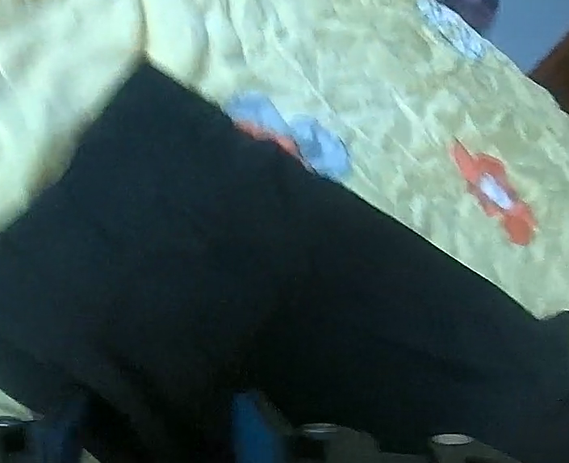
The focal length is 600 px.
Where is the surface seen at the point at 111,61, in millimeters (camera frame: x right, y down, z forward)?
(-80, -81, 269)

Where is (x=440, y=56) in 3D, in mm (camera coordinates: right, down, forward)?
(157, -170, 562)

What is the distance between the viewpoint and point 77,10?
277 millimetres

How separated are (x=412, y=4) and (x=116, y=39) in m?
0.45

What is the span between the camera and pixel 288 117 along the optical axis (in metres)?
0.32

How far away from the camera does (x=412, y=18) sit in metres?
0.59

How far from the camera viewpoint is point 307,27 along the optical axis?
0.42m

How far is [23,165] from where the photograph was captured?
7.97 inches

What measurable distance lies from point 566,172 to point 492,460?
57.6 cm

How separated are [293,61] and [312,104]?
0.140 feet

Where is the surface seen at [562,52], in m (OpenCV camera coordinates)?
(1.185, -0.739, 2.240)

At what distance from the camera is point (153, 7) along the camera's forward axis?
0.32 metres

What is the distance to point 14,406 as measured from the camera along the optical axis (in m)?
0.15

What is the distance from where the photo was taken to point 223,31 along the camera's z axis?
0.34m

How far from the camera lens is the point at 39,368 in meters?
0.15

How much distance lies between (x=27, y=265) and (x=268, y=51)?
0.24 metres
